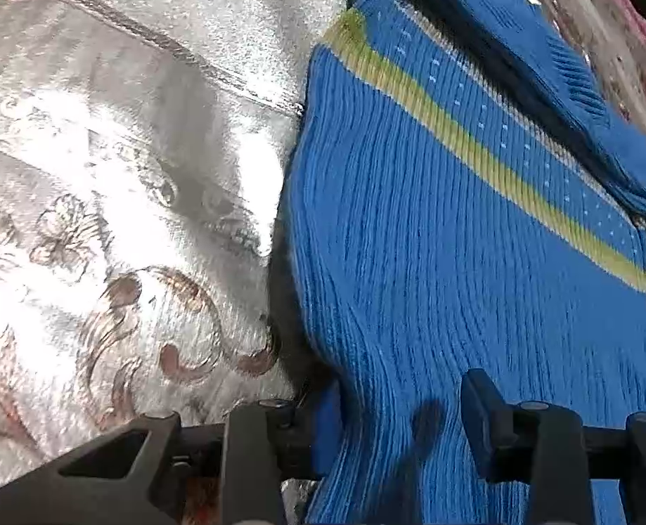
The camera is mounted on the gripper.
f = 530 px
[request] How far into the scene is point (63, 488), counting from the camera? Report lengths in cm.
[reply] 6.8 cm
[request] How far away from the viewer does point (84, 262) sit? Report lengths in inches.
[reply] 5.0 in
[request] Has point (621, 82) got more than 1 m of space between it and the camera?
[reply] no
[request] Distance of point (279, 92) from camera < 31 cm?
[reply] yes
